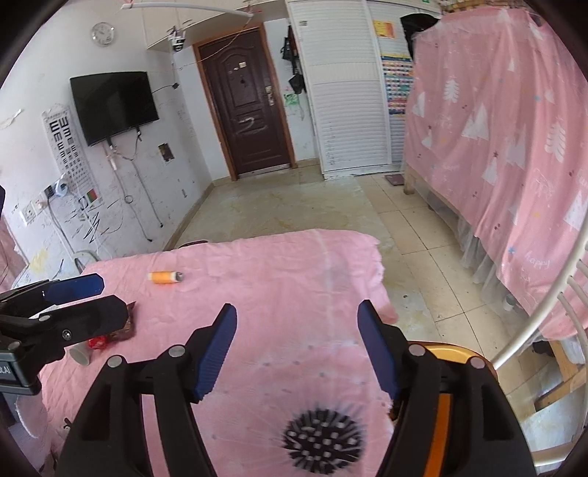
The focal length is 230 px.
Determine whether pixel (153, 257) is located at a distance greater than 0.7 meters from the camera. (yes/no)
no
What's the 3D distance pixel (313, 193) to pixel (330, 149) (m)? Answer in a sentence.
Pixel (330, 149) lies at a distance from pixel (313, 193) of about 0.519 meters.
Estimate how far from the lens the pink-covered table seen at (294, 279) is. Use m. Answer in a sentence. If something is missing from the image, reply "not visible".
From where the picture was taken, the pink-covered table seen at (294, 279) is about 0.222 meters away.
